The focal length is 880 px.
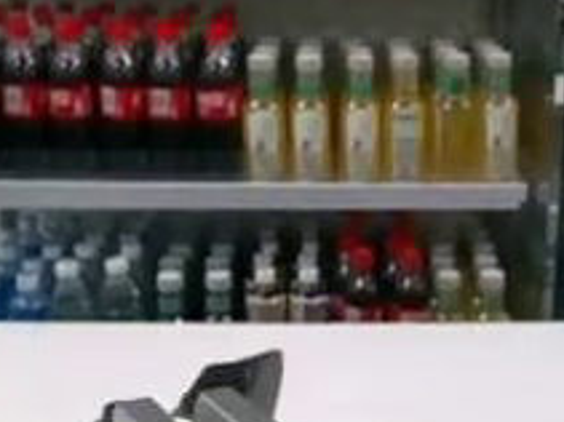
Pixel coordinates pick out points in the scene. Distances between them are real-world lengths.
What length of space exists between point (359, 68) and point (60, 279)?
0.544 m

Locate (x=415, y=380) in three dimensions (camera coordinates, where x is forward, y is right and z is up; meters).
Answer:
(0.571, 0.088, -0.109)

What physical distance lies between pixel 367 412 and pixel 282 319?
0.853m

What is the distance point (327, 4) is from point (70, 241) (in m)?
0.604

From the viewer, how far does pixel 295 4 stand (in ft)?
5.197

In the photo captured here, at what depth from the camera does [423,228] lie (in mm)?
1532

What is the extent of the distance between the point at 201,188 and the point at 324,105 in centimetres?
21.8

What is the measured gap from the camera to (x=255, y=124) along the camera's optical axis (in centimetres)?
133.2

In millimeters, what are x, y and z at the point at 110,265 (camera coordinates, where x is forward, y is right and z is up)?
(1389, -250, -80)

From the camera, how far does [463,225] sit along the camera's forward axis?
1559mm

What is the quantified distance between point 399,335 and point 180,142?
78.0 cm

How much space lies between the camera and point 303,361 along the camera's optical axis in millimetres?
602

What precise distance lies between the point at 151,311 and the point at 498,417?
0.973 m

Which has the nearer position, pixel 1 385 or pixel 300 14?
pixel 1 385

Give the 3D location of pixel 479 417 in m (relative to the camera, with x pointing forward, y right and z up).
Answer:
(0.520, 0.118, -0.123)

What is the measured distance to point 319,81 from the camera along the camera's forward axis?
52.27 inches

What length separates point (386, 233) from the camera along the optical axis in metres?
1.474

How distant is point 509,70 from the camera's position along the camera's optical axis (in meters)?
1.306

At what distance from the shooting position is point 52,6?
1.461m
